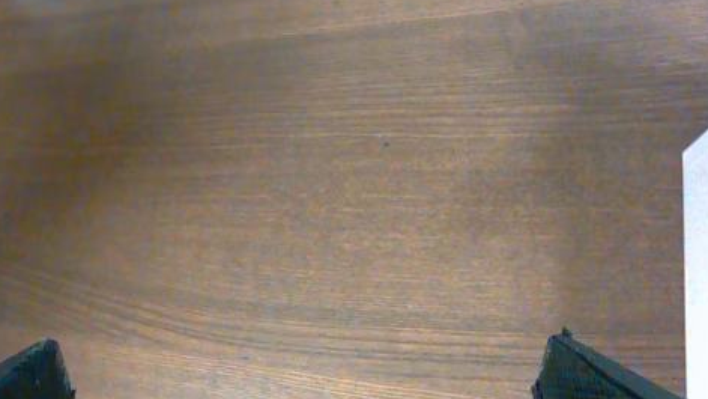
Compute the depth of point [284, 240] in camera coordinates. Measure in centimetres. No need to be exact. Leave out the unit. 39
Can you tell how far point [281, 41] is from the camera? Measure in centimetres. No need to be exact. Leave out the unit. 44
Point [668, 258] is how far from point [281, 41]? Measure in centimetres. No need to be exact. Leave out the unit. 34
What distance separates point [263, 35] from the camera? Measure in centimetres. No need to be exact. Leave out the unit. 45
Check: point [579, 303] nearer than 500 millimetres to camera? Yep.
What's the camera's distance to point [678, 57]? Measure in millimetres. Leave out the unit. 346
